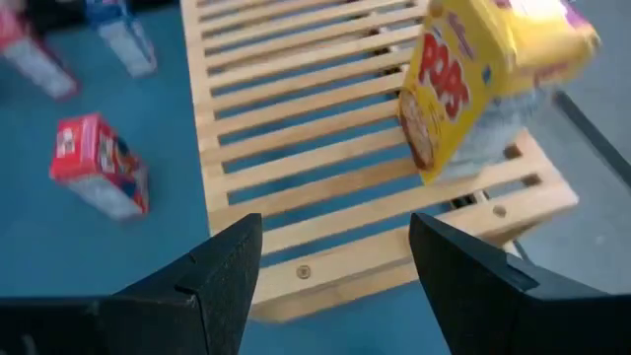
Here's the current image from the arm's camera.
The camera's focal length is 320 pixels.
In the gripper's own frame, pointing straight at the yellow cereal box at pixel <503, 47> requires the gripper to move up.
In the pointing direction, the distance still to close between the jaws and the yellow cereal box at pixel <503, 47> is 0.048 metres.
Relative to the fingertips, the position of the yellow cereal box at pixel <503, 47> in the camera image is higher.
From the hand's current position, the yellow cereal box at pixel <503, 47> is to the right.
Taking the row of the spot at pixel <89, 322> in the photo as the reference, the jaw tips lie above it.
